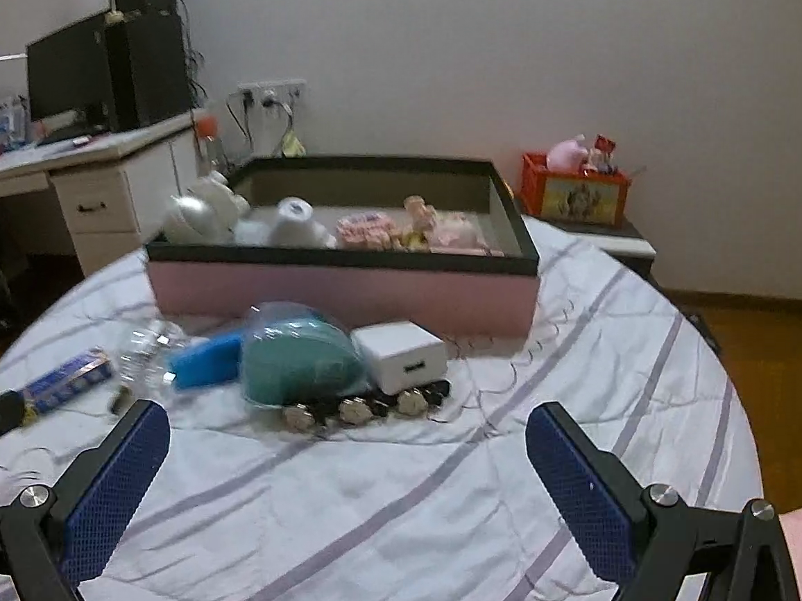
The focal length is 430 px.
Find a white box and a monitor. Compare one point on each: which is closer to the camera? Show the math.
White box: pixel (399, 356), depth ≈ 22.0 cm
Monitor: pixel (69, 73), depth ≈ 123.7 cm
Compare the depths: 22.0 < 123.7
Closer to the camera: white box
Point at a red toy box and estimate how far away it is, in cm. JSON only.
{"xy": [574, 187], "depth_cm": 111.2}
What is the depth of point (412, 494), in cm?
17.6
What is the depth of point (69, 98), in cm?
129.1
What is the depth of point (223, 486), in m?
0.183
